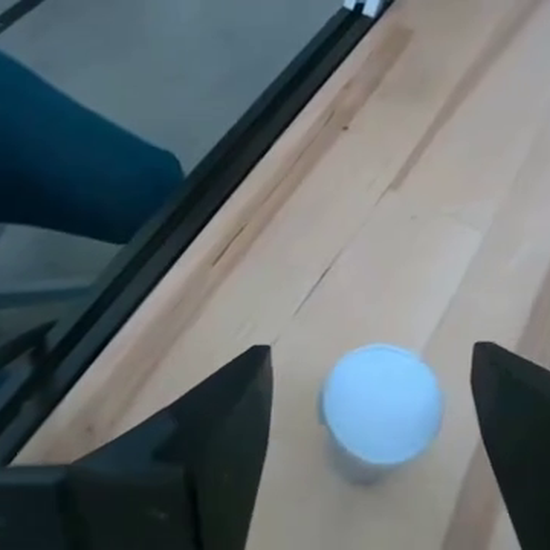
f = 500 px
<question>In the wrist camera image, what side-to-side and up-down translation aligns the tool tip with the black frame rail near column 173, row 229? Reply in plain English.</question>
<answer>Jog 2.6 in to the left and 0.1 in up.</answer>
<question>State the gripper-frame displacement from the fingertips to the round white cap near column 382, row 404. Reply in plain English.</question>
<answer>0.2 in to the right, 0.2 in down and 0.3 in back from the fingertips.</answer>
<question>how much further forward from fingertips to the black frame rail near column 173, row 229
Reply in plain English.</question>
<answer>The black frame rail near column 173, row 229 is 3.8 in ahead.</answer>
